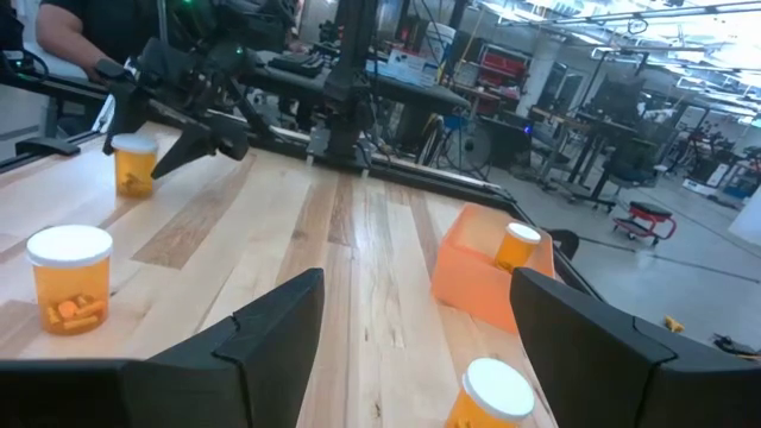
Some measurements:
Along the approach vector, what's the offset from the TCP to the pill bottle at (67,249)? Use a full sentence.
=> Only counting the approach direction, the pill bottle at (67,249) is forward of the fingertip plane by 0.132 meters.
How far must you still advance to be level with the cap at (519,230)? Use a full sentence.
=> The remaining forward travel before the fingers are even with the cap at (519,230) is 0.386 meters.
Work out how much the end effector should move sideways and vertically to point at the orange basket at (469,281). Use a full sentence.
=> In the wrist camera view, aligning the jaws with the orange basket takes a move of 0.086 meters right and 0.161 meters down.
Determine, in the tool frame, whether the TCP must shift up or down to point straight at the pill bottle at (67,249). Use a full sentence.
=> In gripper coordinates, the vertical direction toward the pill bottle at (67,249) is down.
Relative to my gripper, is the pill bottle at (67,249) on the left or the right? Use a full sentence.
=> In the photo, the pill bottle at (67,249) is found to the left of the gripper.
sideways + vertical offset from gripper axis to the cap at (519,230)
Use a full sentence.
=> To line the gripper up with the cap at (519,230) in its own frame, it should move 0.176 meters right and 0.146 meters down.
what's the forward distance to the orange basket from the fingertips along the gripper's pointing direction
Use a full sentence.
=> The approach depth from the fingertips to the orange basket is about 0.276 meters.
